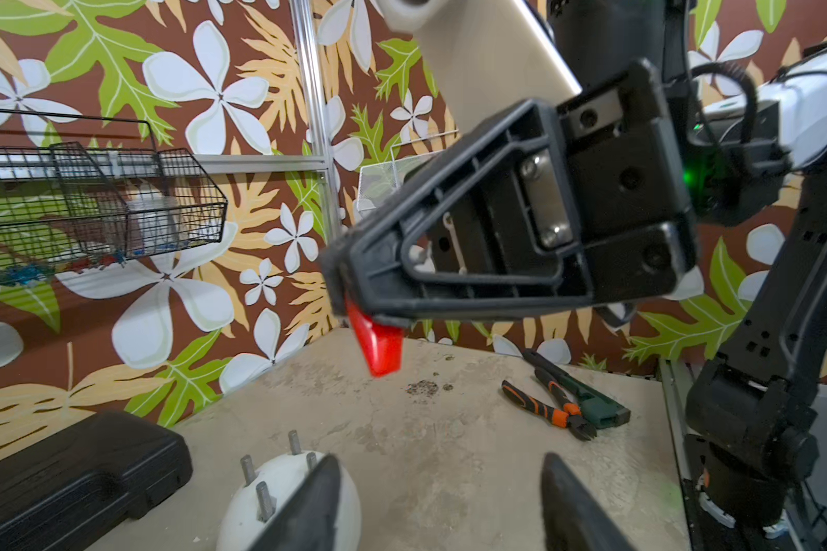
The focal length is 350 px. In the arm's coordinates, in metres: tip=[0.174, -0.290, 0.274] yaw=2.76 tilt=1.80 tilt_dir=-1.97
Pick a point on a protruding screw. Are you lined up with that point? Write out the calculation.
Protruding screw: pixel (264, 497)
Where the gripper would land, going straight down: (443, 473)
Error right in the picture ≈ -0.148 m
Error up in the picture ≈ 0.145 m (as if seen from straight overhead; perspective puts the point's pixel below the landing spot)
Picture right, in the arm's axes = (cos(yaw), sin(yaw)) = (cos(2.76), sin(2.76)) = (-0.928, 0.372)
Picture up, in the arm's axes = (-sin(yaw), cos(yaw)) = (-0.372, -0.928)
Move = error right × picture right + error up × picture up = -0.148 × (-0.928, 0.372) + 0.145 × (-0.372, -0.928) = (0.083, -0.190) m
Goal = tip + move = (0.174, -0.290) + (0.083, -0.190) = (0.257, -0.480) m
Length of the move = √(0.083² + (-0.190)²) = 0.207 m
Lined up (within 0.02 m)? 0.207 ≥ 0.02, so no
